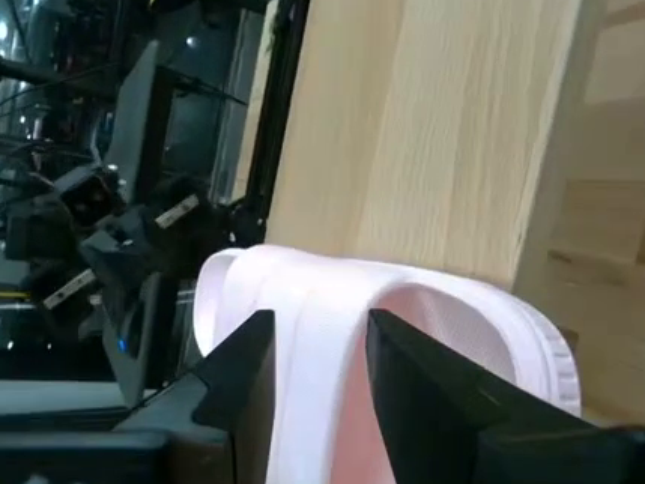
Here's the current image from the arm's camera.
Point 478,275 appears at a camera distance of 0.17 meters.
Measured point to point, point 262,331 and point 145,15 are 3.88 meters apart.
Seen from the camera, point 145,15 lies at a depth of 3.37 meters.
The depth of point 591,101 is 0.30 meters.
The range from the camera to point 262,331 is 0.09 meters.
The camera is separated from point 460,160 by 0.18 meters.
The distance from the camera to point 272,359 is 0.09 meters.
The range from the camera to point 133,104 is 1.09 meters.
